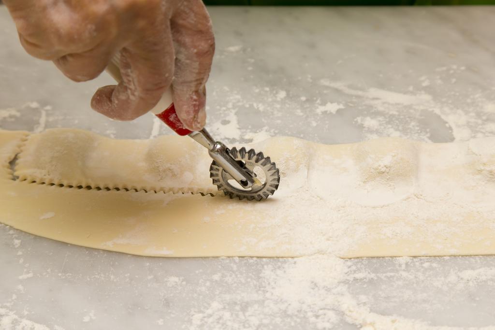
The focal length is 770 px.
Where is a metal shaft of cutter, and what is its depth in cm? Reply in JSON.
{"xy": [223, 158], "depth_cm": 40.0}
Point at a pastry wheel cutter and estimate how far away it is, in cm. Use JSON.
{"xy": [225, 161], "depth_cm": 40.1}
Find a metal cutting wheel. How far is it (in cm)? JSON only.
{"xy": [252, 168], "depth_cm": 41.8}
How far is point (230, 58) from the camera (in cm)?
54.4
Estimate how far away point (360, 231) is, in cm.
41.1
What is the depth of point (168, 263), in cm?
40.3
